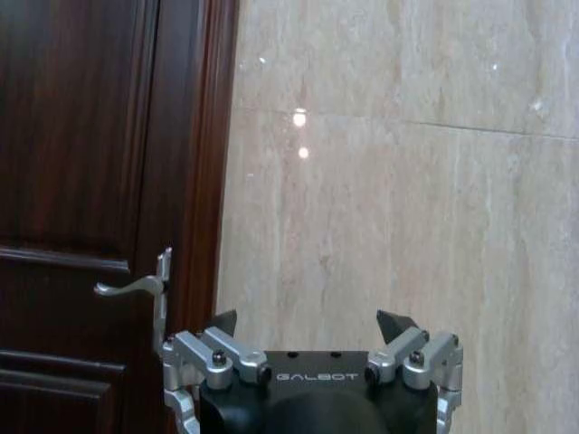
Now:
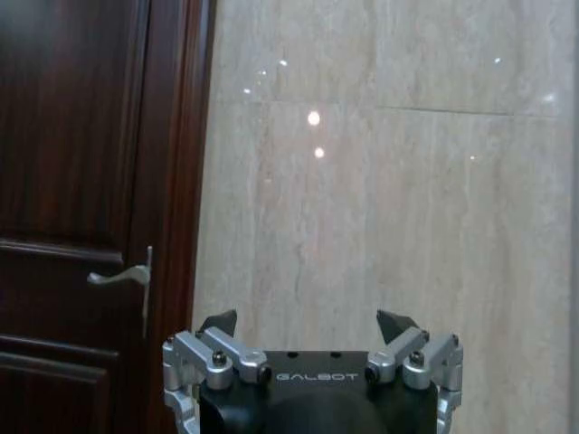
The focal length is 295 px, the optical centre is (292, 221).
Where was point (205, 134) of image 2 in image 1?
[228, 142]
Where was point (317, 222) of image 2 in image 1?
[344, 235]
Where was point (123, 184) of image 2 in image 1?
[130, 189]
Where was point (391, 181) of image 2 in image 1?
[416, 195]
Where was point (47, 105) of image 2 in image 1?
[43, 101]
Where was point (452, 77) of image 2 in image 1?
[475, 95]
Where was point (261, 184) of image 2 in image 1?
[286, 195]
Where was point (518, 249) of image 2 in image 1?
[536, 263]
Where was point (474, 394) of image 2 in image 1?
[496, 403]
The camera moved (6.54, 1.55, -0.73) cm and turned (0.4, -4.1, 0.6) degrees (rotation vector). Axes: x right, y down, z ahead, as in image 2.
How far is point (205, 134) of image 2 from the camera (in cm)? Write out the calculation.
In image 1: (228, 142)
Lens distortion: small, but non-square pixels can throw off triangulation
Depth by eye ≈ 42.8 cm
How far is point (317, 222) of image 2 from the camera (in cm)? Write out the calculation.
In image 1: (344, 235)
Lens distortion: small
Without the rotation = (344, 235) rotated by (-0.4, 4.1, -0.6) degrees = (366, 237)
Disparity in x = 366 − 317 = 49 px
Pixels from centre = 366 − 292 = 74 px
Depth = (focal length × move right − pixels from centre × move ahead) ÷ disparity = (295 × 6.54 − 74 × (-0.73)) ÷ 49 = (1929.3 − (-54.02)) ÷ 49 = 1983.32 ÷ 49 = 40.5 cm
